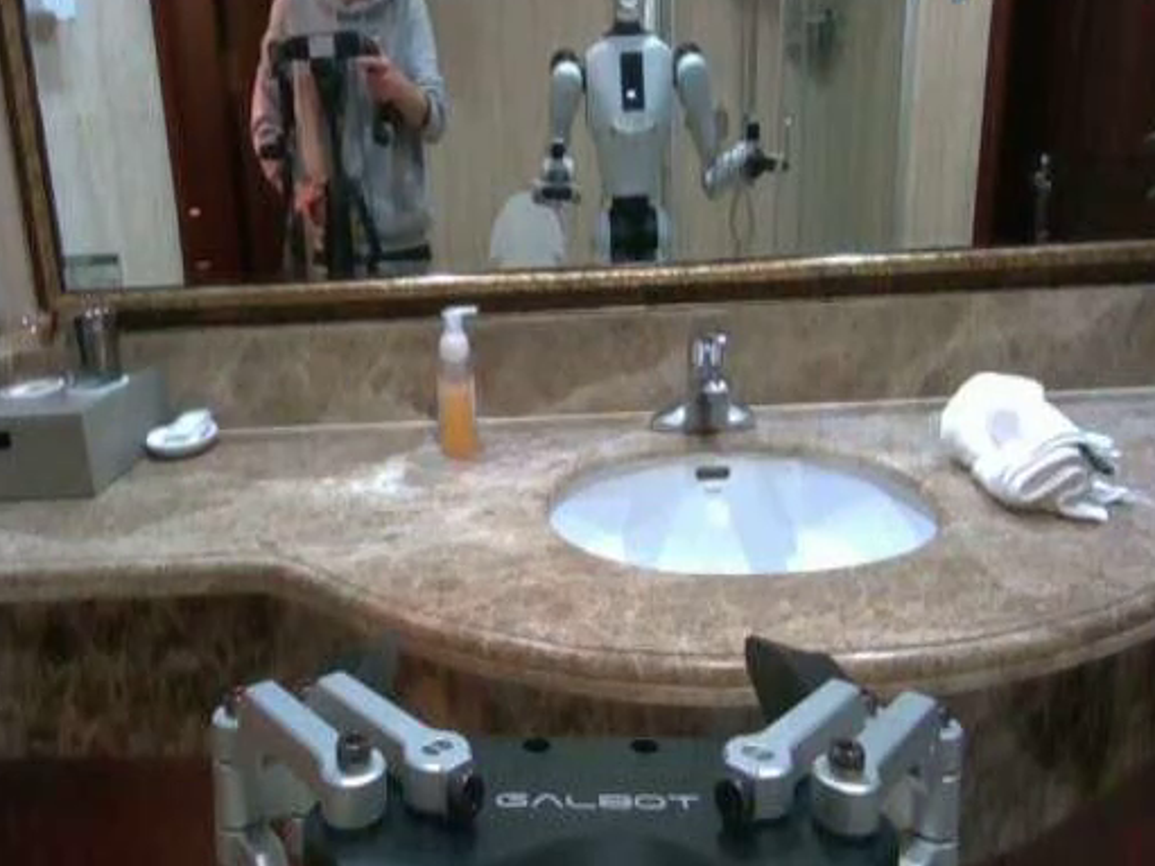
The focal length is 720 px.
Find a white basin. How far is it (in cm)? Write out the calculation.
Pixel: (835, 516)
Opposite edges: (552, 515), (932, 515)
Size in the image = 932 - 552 = 380 px
Real size ~ 37.8 cm
Distance = focal length * real size / size in the image = 720 * 37.8 / 380 = 71.6 cm
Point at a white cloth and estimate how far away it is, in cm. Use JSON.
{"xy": [1015, 442], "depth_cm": 68.9}
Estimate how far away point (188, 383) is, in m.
0.974
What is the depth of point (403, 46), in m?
1.671
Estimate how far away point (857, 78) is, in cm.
248.1
